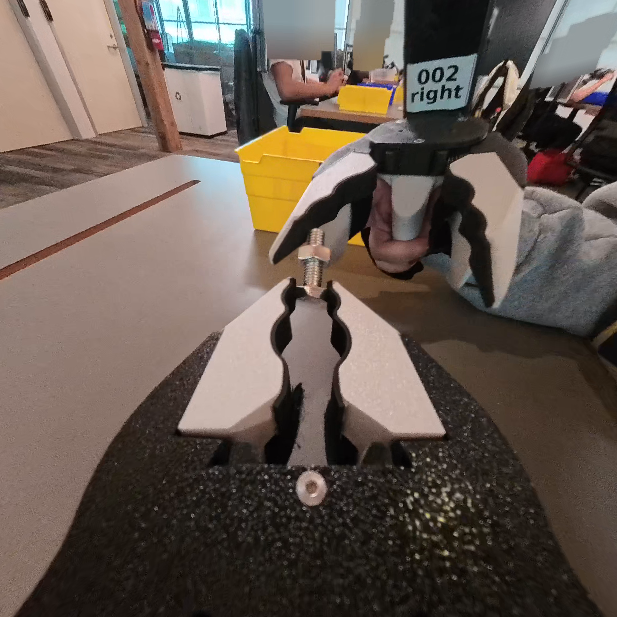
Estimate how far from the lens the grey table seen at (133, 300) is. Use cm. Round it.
26

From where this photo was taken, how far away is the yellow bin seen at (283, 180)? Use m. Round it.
0.32

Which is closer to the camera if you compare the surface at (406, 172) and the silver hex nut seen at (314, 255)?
silver hex nut seen at (314, 255)

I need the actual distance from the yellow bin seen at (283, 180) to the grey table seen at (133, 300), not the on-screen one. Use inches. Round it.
8

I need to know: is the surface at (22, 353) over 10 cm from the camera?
yes

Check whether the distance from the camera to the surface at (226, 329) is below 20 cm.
yes

